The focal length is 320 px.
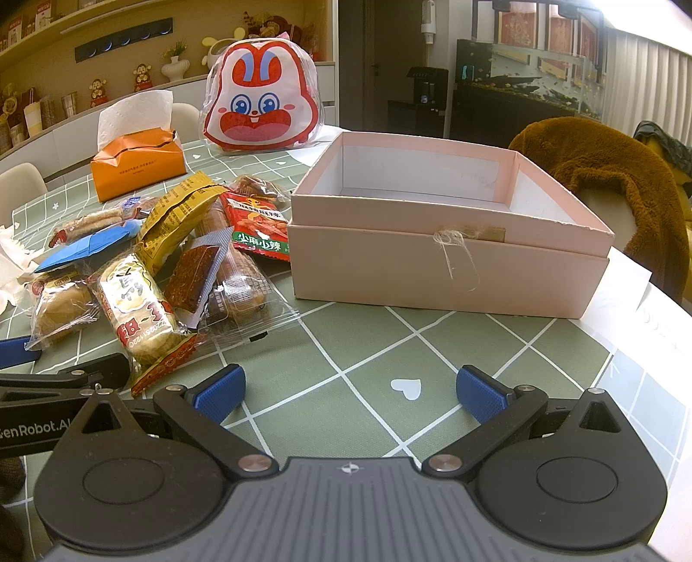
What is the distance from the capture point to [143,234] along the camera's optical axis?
0.202 m

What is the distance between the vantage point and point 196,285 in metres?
0.163

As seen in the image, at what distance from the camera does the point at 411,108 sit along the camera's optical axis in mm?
2011

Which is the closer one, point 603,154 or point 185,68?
point 603,154

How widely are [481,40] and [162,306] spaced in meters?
2.660

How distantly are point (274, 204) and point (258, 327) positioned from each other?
0.163 metres

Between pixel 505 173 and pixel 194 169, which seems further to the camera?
pixel 194 169

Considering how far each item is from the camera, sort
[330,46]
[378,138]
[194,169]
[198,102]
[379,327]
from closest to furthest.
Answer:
[379,327], [378,138], [194,169], [198,102], [330,46]

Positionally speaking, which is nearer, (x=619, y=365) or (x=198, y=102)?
(x=619, y=365)

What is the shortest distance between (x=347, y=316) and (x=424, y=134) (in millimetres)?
2305

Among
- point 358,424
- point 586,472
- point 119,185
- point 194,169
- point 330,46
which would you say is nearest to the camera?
point 586,472

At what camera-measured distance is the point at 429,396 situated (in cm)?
14.5

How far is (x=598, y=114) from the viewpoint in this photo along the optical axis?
1.306 meters

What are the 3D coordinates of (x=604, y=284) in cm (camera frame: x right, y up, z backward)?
(22.0, 0.7, -21.5)

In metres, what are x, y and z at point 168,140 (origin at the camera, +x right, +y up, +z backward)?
(-0.282, 0.235, -0.402)

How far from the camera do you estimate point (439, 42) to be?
5.622 ft

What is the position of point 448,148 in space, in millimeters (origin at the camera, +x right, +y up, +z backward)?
(103, 151, -304)

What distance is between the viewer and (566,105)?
1.278 metres

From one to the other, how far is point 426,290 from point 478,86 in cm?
216.0

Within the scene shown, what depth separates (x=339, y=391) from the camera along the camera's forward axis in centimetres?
14.8

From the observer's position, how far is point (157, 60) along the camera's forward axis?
3.141 feet

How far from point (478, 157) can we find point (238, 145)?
1.275 feet

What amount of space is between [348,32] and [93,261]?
10.420 ft
